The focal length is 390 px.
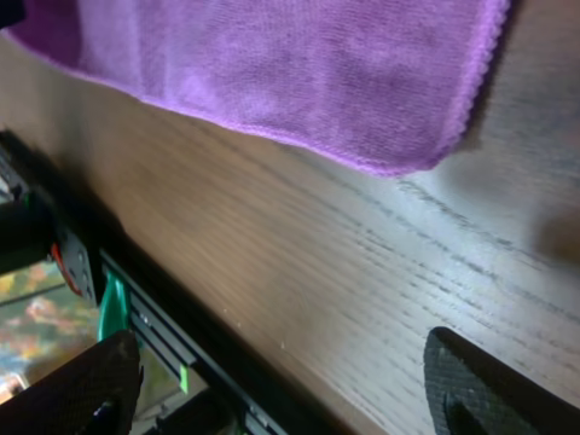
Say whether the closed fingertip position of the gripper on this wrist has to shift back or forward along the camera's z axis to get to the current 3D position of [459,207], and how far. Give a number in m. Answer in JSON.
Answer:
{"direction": "forward", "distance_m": 0.021}

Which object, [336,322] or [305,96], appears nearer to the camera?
[305,96]

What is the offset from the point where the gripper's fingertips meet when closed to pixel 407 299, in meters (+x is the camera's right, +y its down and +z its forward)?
(0.045, -0.006, 0.044)

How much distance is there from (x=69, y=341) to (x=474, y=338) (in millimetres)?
1712

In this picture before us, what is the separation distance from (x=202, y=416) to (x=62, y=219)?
0.201m

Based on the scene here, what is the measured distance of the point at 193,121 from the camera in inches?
7.58

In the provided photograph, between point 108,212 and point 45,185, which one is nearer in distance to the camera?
point 108,212

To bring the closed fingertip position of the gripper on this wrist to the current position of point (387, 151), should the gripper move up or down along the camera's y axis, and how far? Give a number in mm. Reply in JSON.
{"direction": "up", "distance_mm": 55}

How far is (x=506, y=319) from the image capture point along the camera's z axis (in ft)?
0.382

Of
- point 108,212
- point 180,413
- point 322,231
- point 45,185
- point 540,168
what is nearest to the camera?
point 540,168

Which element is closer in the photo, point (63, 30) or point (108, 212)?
point (63, 30)

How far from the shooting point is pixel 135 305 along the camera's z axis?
0.280 metres

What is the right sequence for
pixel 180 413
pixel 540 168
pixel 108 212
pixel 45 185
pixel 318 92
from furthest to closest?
pixel 45 185 > pixel 108 212 > pixel 180 413 > pixel 318 92 > pixel 540 168

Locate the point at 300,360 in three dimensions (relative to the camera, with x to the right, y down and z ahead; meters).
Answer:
(0.005, 0.071, 0.195)

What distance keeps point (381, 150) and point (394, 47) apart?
0.096 ft

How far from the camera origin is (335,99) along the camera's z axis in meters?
0.129

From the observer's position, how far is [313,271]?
0.549 feet

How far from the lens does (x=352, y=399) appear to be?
176 mm

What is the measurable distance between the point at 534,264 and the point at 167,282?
0.226m

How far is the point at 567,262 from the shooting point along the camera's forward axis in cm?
10.1

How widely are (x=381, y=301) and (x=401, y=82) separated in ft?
0.255

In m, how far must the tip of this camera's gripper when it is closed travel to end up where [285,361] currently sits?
0.116

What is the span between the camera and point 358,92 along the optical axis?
123 millimetres

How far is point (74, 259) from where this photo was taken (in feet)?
1.052

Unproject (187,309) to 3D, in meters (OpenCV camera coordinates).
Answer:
(-0.066, 0.060, 0.252)

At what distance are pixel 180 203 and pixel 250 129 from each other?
0.089 meters

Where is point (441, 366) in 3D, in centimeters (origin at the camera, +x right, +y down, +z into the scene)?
(3.3, 3.3, 8.7)
